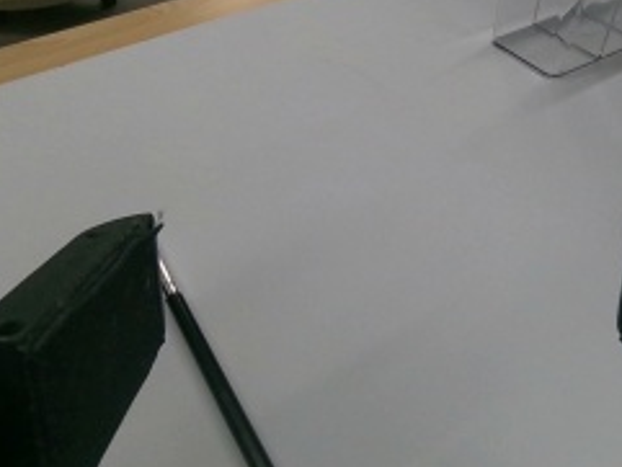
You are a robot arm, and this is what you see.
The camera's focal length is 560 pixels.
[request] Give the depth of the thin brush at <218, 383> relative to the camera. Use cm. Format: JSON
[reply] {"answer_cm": 21.3}
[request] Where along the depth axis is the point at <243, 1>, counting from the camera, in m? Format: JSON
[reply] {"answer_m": 0.472}
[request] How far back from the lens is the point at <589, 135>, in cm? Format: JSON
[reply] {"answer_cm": 30.3}
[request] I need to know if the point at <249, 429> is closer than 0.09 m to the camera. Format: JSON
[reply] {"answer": false}
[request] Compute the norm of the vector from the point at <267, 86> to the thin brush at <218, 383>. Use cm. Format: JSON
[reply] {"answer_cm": 20.3}
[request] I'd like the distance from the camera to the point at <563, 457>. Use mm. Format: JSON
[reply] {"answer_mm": 190}
